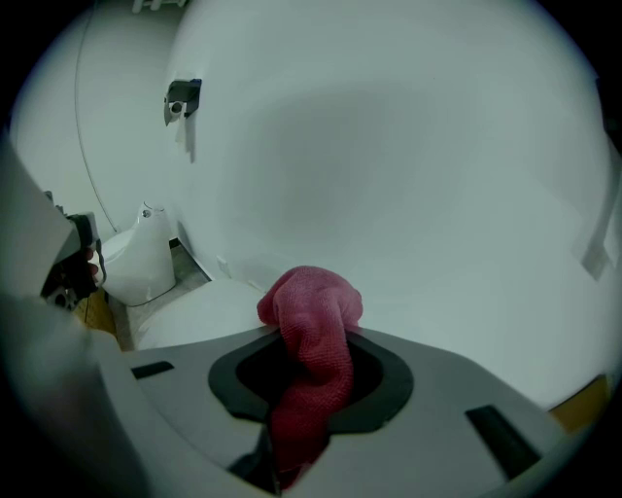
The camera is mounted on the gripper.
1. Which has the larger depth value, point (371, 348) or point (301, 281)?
point (301, 281)
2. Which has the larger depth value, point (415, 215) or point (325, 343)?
point (415, 215)
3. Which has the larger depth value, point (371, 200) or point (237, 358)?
point (371, 200)
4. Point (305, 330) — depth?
7.8cm
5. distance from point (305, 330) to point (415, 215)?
17.6cm
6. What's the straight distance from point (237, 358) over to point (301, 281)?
6.0cm
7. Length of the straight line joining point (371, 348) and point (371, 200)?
17.2cm
